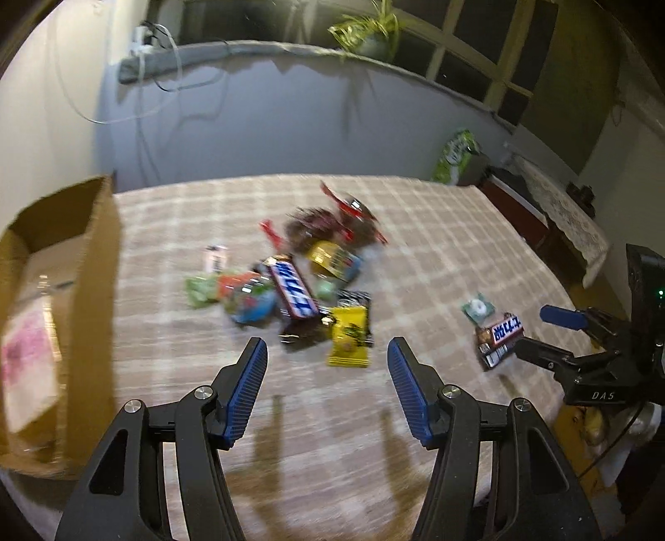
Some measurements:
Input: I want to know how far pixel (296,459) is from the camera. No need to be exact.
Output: About 0.12 metres
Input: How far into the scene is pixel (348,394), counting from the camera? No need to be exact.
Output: About 0.16 metres
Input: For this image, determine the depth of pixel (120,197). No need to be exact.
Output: About 0.24 metres
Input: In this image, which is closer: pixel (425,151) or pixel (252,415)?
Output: Pixel (252,415)
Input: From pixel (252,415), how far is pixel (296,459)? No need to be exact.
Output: About 0.04 metres
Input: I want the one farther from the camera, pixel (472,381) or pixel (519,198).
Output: Pixel (519,198)
